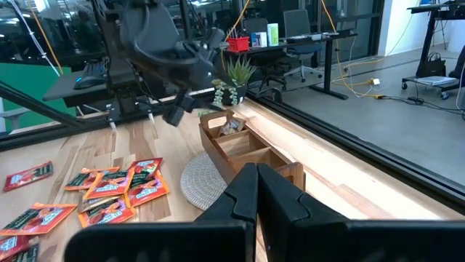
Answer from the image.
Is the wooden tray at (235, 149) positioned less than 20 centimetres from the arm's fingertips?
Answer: no
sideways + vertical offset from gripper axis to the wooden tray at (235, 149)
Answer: left by 1.6 centimetres, down by 12.0 centimetres
